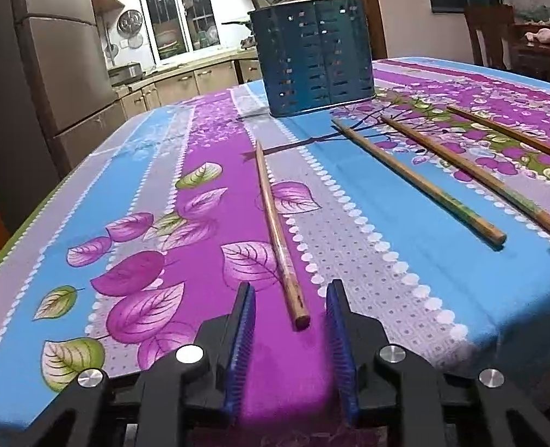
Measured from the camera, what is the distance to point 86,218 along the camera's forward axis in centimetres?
26.5

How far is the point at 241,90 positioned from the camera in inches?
26.78

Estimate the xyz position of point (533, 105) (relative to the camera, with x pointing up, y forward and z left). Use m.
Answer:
(0.135, 0.292, -0.307)

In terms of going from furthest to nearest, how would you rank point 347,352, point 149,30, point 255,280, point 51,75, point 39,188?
point 149,30 → point 39,188 → point 51,75 → point 255,280 → point 347,352

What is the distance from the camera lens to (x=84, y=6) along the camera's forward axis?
0.915m

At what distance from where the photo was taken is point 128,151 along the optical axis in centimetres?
43.5

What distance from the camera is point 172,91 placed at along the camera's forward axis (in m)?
2.864

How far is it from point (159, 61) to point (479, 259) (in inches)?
145.10

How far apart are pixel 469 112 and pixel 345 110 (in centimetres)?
14.7

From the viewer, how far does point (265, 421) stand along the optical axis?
0.314 feet

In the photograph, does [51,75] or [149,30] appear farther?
[149,30]

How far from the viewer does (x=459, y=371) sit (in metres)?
0.099

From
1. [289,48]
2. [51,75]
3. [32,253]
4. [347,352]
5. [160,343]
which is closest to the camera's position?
[347,352]

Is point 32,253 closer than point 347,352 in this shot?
No

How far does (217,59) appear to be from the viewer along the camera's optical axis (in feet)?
9.182

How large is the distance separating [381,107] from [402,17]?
58.49 inches

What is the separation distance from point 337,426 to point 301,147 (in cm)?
24.0

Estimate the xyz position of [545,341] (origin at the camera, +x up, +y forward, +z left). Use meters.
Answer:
(-0.050, 0.097, -0.109)

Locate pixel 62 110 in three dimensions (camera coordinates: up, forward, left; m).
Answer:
(0.302, 0.760, 0.599)

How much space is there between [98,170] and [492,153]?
0.435 m

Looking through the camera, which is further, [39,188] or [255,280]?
[39,188]

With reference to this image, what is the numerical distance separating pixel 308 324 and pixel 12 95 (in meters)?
0.974

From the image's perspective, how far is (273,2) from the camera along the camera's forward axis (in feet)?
8.027
